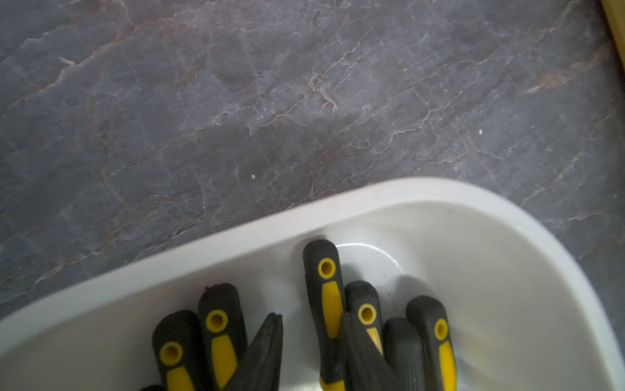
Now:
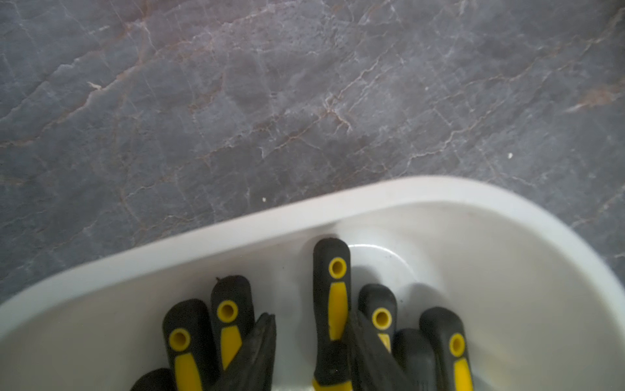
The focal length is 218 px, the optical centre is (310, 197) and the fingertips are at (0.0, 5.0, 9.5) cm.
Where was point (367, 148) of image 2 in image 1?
[352, 125]
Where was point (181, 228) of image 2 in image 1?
[168, 208]
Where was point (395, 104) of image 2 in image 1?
[376, 84]
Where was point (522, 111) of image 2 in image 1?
[490, 92]
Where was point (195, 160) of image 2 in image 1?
[180, 139]
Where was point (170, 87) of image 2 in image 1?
[151, 64]
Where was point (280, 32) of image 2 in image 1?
[263, 13]
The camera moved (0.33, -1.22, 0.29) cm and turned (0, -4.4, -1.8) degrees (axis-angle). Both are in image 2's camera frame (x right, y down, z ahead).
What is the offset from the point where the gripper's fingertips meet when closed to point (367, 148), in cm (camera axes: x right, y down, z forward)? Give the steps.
Same point in image 1: (352, 125)
Lens distortion: small, but non-square pixels can throw off triangulation
Depth ~ 11.8 cm
Right of the camera ~ 3.1 cm
Down from the camera ~ -2.5 cm
From the fingertips = (right, down, depth) - fingertips = (3.1, -2.5, 11.8) - (0.0, 5.0, 9.5) = (3.1, -7.5, 2.3) cm
Between the fingers? no
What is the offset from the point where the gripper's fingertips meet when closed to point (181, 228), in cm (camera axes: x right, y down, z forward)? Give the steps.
Same point in image 1: (168, 208)
Lens distortion: small
Corrected for the turn = (168, 208) rotated by (0, 4.4, 1.8) degrees = (190, 203)
Parallax in y = 203 - 228 = -25 px
Pixels from centre = 203 - 197 = 6 px
Depth = (focal length * move down - pixels from centre * move ahead) / parallax = (218 * (-1.22) - 6 * 0.29) / (-25) = (-265.96 - 1.74) / (-25) = -267.7 / (-25) = 10.7 cm
Right of the camera = (x - centre x) * depth / focal length = (181 - 310) * 10.7 / 218 = -6.3 cm
Down from the camera = (y - centre y) * depth / focal length = (228 - 197) * 10.7 / 218 = 1.5 cm
From the fingertips = (right, down, depth) - fingertips = (-6.3, 1.5, 10.7) - (0.0, 5.0, 9.5) = (-6.3, -3.5, 1.2) cm
Between the fingers? no
